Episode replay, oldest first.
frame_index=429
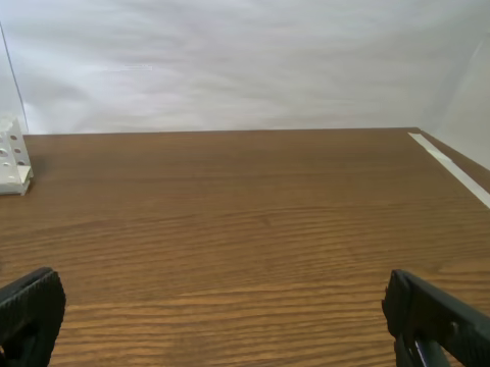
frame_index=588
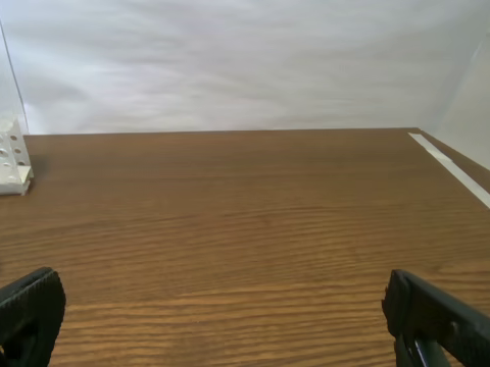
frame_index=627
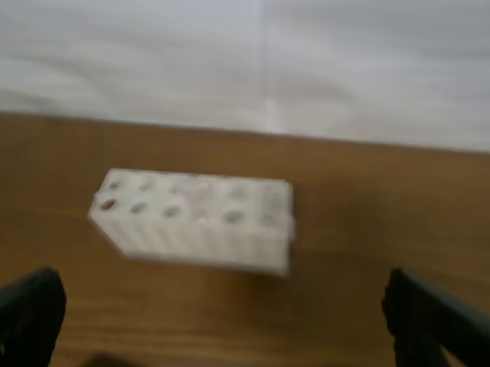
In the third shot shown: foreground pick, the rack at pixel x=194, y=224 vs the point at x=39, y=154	The rack at pixel x=194, y=224
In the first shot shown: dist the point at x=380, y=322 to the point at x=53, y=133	57.2 centimetres
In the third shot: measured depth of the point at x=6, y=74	46.5 centimetres
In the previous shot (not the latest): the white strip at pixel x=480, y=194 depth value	52.9 centimetres
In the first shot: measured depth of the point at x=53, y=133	56.9 centimetres
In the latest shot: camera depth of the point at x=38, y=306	8.3 centimetres
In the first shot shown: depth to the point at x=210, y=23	54.0 centimetres
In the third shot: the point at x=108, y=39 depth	38.3 centimetres
